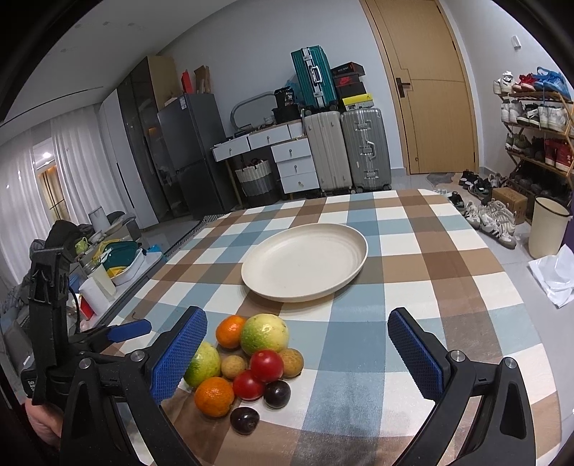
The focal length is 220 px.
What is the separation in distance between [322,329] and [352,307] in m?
0.053

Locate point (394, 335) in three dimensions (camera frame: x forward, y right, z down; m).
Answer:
(0.104, 0.052, 0.047)

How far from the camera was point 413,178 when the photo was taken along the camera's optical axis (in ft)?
7.288

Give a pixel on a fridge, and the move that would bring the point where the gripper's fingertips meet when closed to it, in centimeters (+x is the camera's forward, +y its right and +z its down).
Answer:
(187, 151), offset (213.0, -134.7, -122.6)

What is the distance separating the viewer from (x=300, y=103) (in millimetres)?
1925

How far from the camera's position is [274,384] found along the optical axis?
0.618 ft

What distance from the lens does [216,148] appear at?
220.0cm

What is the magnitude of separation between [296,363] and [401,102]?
9.019ft

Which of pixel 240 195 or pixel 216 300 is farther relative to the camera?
pixel 240 195

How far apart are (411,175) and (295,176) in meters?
1.420

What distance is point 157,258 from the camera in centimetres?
91.8

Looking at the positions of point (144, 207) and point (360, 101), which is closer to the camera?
point (360, 101)

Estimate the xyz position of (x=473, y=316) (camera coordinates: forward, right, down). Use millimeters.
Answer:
(205, 225, 87)

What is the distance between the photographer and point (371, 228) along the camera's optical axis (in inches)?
18.17

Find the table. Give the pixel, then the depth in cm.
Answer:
(448, 287), 26.1 cm

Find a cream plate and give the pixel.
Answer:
[305, 262]

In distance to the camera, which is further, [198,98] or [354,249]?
[198,98]

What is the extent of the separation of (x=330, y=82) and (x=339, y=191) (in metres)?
1.148

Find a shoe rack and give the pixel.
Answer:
(538, 125)

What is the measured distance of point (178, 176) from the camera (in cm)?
250.1

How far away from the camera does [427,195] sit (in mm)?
541

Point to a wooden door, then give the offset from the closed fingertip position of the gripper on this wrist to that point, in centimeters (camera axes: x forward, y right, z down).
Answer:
(431, 86), offset (156.1, 156.8, -193.7)
